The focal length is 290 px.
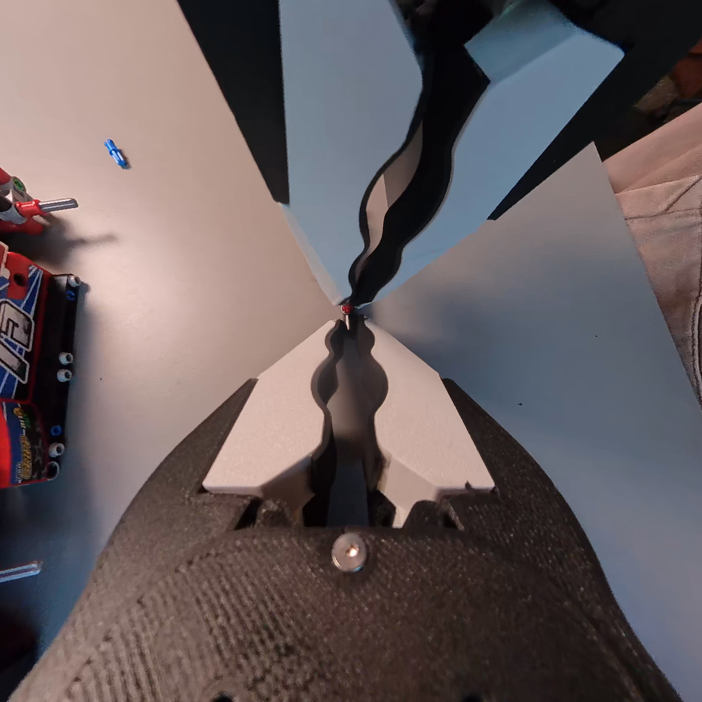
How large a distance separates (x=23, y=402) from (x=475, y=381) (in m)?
0.202

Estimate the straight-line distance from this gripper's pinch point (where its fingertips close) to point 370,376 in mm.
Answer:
48

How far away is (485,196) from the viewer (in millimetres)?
80

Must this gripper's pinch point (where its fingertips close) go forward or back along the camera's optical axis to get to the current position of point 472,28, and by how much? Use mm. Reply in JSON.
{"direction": "back", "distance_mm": 93}

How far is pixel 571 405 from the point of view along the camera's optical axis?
0.514ft

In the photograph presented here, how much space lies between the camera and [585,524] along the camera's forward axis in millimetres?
140

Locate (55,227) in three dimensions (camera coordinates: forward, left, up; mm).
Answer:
(157, 158, 66)

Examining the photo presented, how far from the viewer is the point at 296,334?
15.4cm

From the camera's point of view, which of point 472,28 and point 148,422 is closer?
point 472,28

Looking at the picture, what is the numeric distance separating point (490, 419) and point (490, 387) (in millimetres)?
82

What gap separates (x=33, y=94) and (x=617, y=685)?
0.335 metres

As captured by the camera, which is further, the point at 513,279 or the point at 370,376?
the point at 513,279

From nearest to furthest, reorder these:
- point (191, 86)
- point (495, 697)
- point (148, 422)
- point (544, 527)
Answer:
point (495, 697)
point (544, 527)
point (148, 422)
point (191, 86)

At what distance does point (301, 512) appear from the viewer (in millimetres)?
128

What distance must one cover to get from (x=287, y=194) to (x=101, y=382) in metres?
0.132

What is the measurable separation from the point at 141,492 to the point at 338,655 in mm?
50

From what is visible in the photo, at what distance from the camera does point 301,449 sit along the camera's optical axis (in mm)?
72

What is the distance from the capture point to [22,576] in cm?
10.1

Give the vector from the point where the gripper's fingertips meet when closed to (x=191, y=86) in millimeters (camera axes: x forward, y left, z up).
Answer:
(42, 106, 160)

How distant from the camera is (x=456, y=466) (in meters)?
0.069

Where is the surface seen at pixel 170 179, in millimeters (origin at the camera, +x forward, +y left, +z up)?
(173, 106, 101)

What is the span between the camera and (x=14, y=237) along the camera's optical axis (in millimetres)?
153

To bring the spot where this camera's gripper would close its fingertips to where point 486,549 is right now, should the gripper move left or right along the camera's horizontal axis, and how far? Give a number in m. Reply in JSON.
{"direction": "right", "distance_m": 0.023}

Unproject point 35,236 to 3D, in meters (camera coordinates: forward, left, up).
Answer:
(0.155, 0.166, 0.060)

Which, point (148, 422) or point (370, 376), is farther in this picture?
point (148, 422)

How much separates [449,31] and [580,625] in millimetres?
110

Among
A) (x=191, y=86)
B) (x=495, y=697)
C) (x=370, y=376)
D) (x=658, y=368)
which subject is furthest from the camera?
(x=191, y=86)
